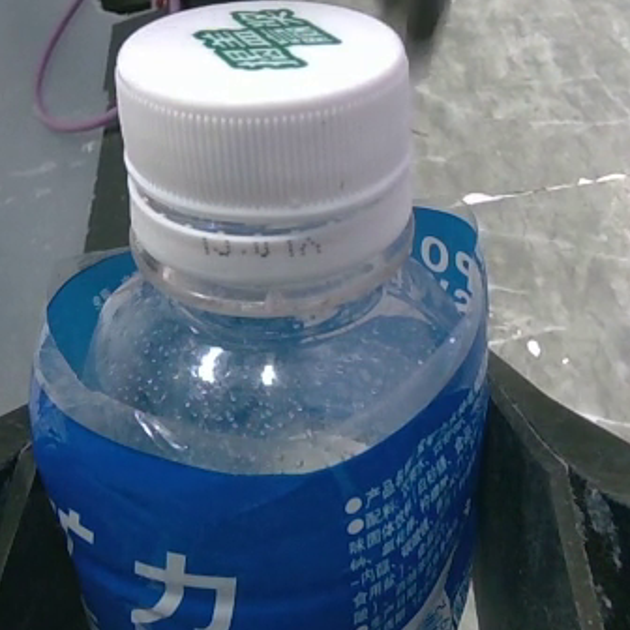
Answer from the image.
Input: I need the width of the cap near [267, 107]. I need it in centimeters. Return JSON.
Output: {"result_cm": 2.7}
